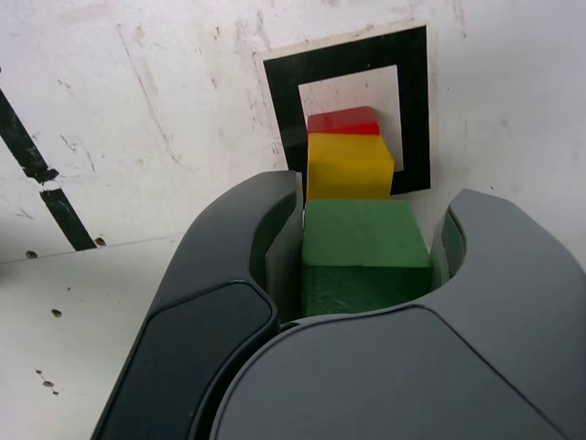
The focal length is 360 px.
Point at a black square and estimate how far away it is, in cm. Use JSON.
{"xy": [401, 49], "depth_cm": 21.0}
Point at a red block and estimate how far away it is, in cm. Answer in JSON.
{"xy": [352, 121], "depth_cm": 20.6}
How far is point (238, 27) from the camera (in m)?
0.207
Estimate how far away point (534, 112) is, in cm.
22.6
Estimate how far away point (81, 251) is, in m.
0.296
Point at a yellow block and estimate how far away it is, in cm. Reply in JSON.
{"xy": [349, 165], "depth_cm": 17.2}
